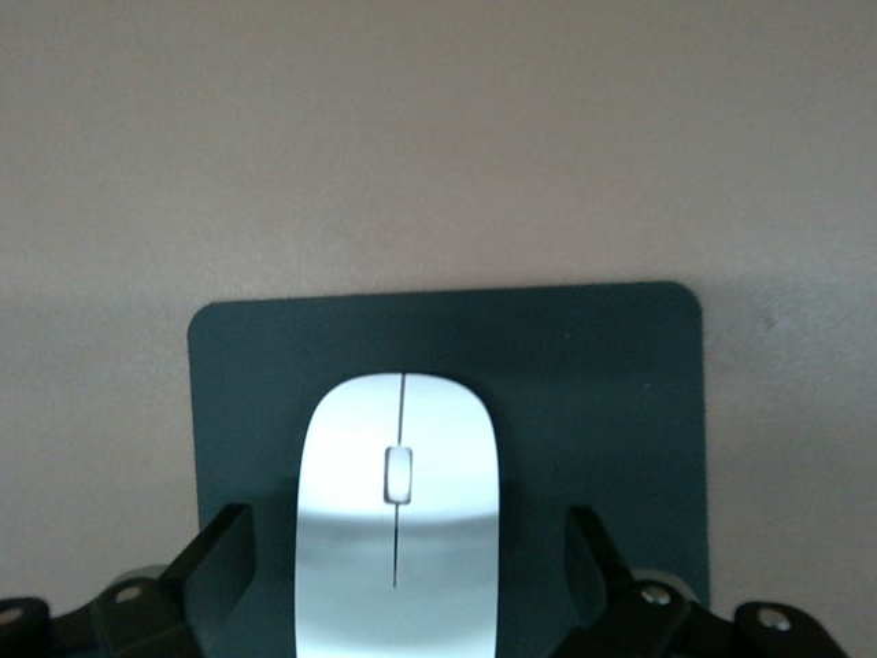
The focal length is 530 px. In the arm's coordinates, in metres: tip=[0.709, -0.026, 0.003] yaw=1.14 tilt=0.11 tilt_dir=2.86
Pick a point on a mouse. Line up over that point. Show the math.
Mouse: at (398, 510)
Going straight down, the gripper lands at: (409, 535)
Gap right in the picture ≈ -0.002 m
Gap up in the picture ≈ 0.012 m
Picture right, in the arm's axes = (cos(yaw), sin(yaw)) = (cos(1.14), sin(1.14)) = (0.418, 0.909)
Picture up, in the arm's axes = (-sin(yaw), cos(yaw)) = (-0.909, 0.418)
Move = gap right × picture right + gap up × picture up = -0.002 × (0.418, 0.909) + 0.012 × (-0.909, 0.418) = (-0.012, 0.003) m
Goal = tip + move = (0.709, -0.026) + (-0.012, 0.003) = (0.697, -0.023) m
Length of the move = √((-0.012)² + 0.003²) = 0.012 m
Lined up before the move (within 0.02 m)? 0.012 < 0.02, so yes
